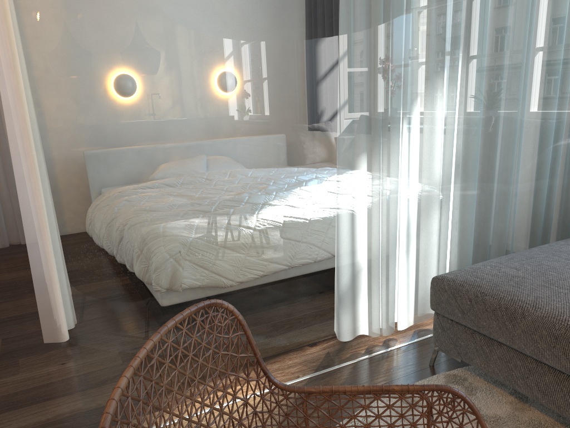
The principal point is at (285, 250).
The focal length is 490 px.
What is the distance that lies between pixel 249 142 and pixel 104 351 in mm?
837

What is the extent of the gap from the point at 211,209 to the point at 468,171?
3.89 feet

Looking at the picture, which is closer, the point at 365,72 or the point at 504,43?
the point at 365,72

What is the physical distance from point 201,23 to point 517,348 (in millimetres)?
1439

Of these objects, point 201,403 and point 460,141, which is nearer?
point 201,403

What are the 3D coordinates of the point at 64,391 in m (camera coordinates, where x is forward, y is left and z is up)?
(2.01, 0.90, -0.57)

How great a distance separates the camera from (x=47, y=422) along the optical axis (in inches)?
71.6

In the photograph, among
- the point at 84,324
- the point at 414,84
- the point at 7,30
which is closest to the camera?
the point at 7,30

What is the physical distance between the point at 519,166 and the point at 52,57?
1985 millimetres

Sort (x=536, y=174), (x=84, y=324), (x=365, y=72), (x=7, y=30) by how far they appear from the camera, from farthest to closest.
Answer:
1. (x=536, y=174)
2. (x=365, y=72)
3. (x=84, y=324)
4. (x=7, y=30)

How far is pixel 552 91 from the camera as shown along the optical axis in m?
2.28

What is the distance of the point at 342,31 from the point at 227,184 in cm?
67

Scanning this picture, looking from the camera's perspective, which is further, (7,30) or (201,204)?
(201,204)

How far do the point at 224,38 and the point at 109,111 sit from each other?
1.38 feet

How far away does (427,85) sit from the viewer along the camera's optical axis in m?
1.94

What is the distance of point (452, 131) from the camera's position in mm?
2061

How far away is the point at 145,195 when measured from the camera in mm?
1538

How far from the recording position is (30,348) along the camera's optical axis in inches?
94.2

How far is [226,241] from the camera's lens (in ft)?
5.59

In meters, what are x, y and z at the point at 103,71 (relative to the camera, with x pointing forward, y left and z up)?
(1.40, 0.52, 0.51)

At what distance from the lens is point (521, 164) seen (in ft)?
7.57

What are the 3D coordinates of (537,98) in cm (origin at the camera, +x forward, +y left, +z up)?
(225, -116, 70)

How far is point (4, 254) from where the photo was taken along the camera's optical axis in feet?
13.1
